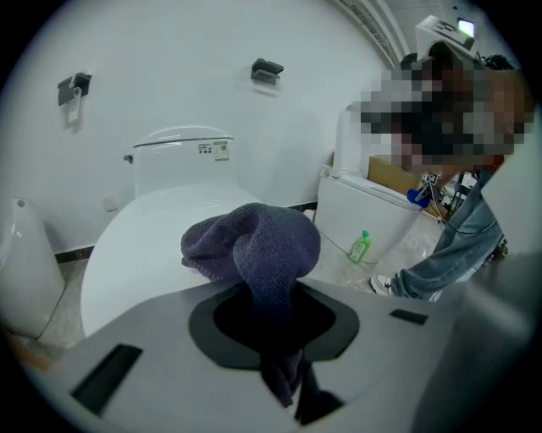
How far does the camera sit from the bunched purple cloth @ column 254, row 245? about 3.0 inches
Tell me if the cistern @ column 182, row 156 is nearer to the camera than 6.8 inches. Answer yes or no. no
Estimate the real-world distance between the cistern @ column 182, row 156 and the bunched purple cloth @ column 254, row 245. about 18.6 inches
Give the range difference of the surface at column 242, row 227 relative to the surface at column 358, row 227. about -23.6 inches
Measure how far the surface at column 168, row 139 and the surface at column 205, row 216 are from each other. about 13.8 inches
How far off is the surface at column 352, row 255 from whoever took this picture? about 27.8 inches
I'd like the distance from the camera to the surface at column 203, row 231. about 3.9 inches
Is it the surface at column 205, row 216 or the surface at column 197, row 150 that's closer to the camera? the surface at column 205, row 216
